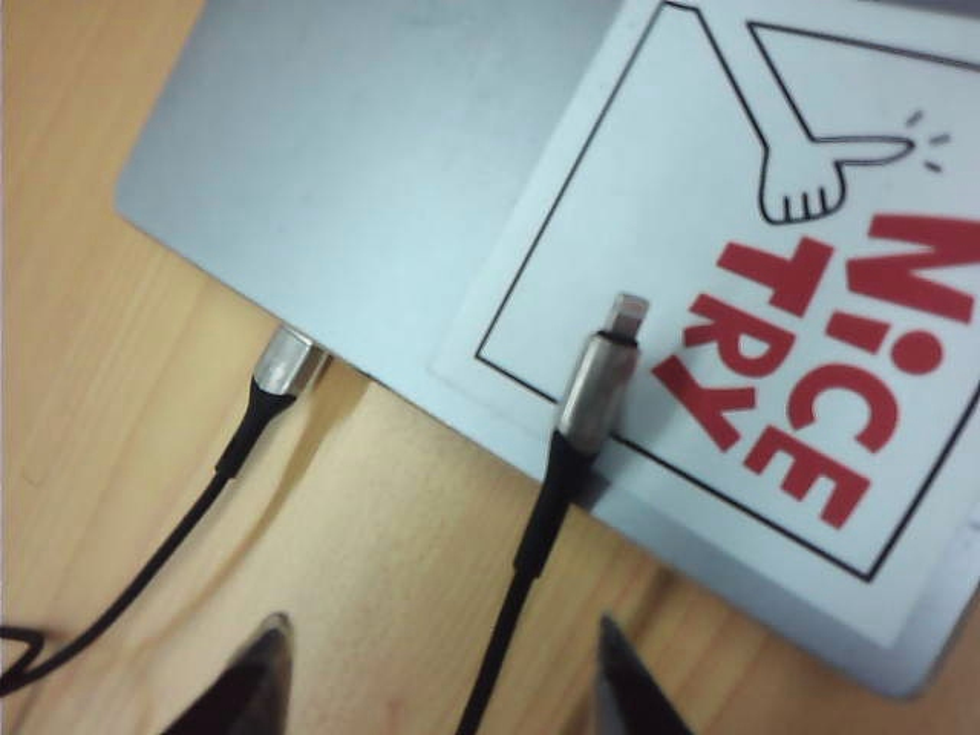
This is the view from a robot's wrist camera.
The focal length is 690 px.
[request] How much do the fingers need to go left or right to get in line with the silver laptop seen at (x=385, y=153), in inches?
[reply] Left by 0.7 in
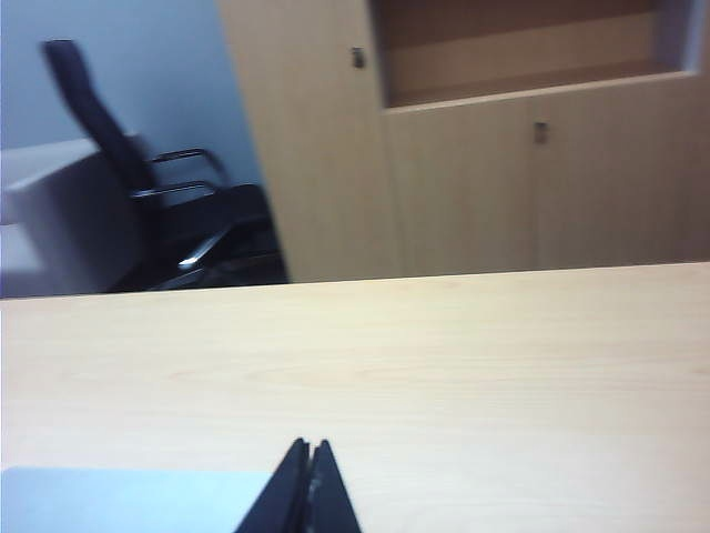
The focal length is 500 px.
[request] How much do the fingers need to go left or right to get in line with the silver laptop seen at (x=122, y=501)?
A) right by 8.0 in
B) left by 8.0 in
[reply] B
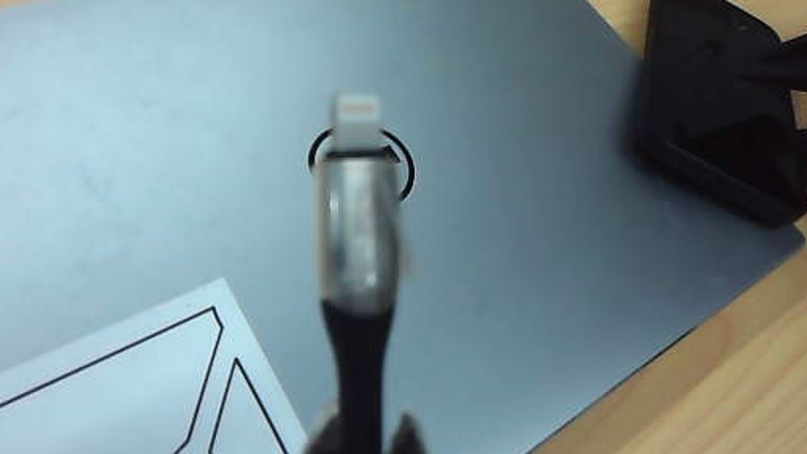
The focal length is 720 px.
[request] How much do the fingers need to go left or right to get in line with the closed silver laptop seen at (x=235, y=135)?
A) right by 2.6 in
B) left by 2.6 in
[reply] B
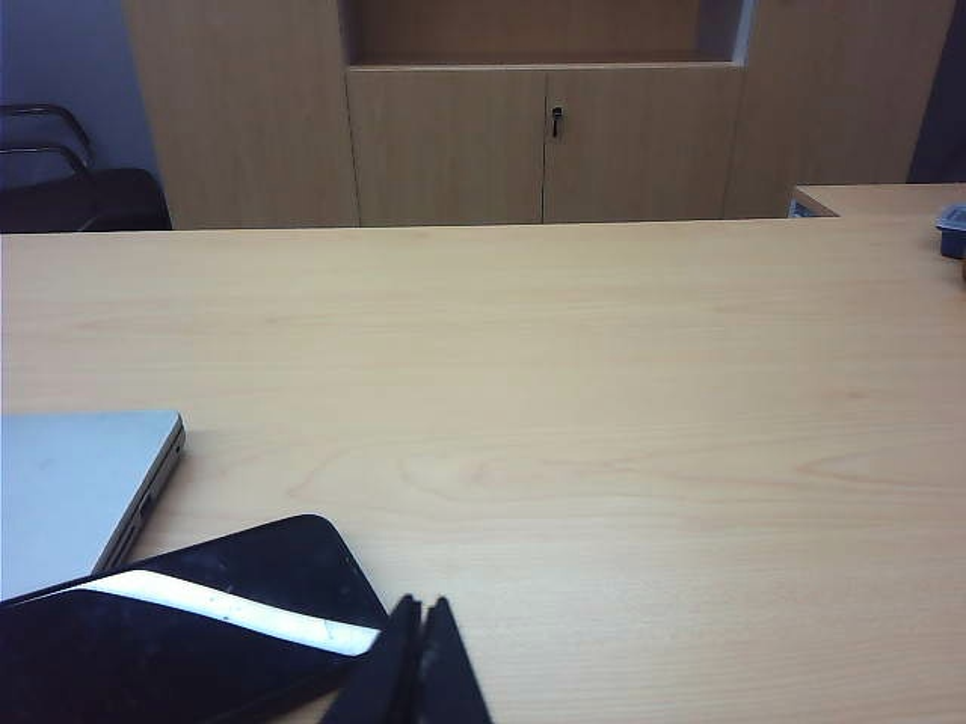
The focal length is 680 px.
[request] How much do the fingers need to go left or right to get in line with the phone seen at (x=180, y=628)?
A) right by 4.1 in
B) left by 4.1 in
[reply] B
